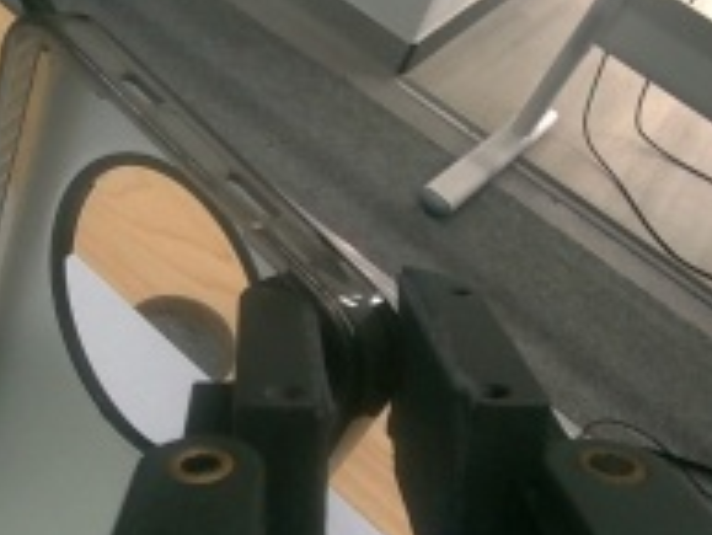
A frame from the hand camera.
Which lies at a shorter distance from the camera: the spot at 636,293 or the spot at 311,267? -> the spot at 311,267
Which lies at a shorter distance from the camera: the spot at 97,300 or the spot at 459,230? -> the spot at 97,300
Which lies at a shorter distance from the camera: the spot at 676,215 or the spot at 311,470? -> the spot at 311,470
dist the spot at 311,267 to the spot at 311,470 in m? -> 0.03 m
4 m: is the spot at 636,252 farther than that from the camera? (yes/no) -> no
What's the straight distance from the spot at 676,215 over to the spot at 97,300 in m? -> 1.67 m
